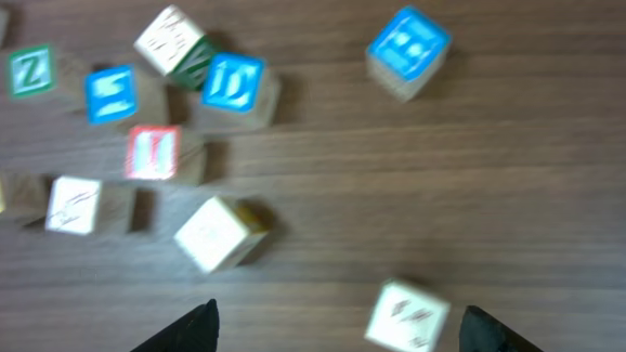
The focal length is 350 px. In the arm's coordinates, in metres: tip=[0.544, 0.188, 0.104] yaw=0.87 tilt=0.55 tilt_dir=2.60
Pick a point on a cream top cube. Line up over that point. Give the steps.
Cream top cube: at (165, 42)
Spot straight below the gripper: (358, 275)
Offset right in the picture: about -0.113 m
Offset up in the picture: about 0.135 m
Picture right, in the arm's axes = (cos(yaw), sin(yaw)) = (cos(0.87), sin(0.87)) = (0.645, 0.764)
Picture up, in the arm's axes = (-sin(yaw), cos(yaw)) = (-0.764, 0.645)
Move = offset right * picture right + offset up * picture up = -0.113 * (0.645, 0.764) + 0.135 * (-0.764, 0.645) = (-0.176, 0.001) m
New position = tip + move = (0.544, 0.188) + (-0.176, 0.001) = (0.368, 0.189) m
Length of the move = sqrt((-0.176)^2 + 0.001^2) = 0.176 m
Lined up before the move (within 0.02 m)? 0.176 >= 0.02, so no
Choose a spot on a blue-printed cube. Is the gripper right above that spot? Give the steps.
Blue-printed cube: at (242, 85)
Spot straight below the gripper: (358, 275)
Offset right in the picture: about -0.062 m
Offset up in the picture: about 0.105 m
Picture right, in the arm's axes = (cos(yaw), sin(yaw)) = (cos(0.87), sin(0.87)) = (0.645, 0.764)
Picture up, in the arm's axes = (-sin(yaw), cos(yaw)) = (-0.764, 0.645)
Move = offset right * picture right + offset up * picture up = -0.062 * (0.645, 0.764) + 0.105 * (-0.764, 0.645) = (-0.120, 0.020) m
New position = tip + move = (0.544, 0.188) + (-0.120, 0.020) = (0.424, 0.208) m
Length of the move = sqrt((-0.120)^2 + 0.020^2) = 0.122 m
Lined up (within 0.02 m)? 0.122 >= 0.02, so no
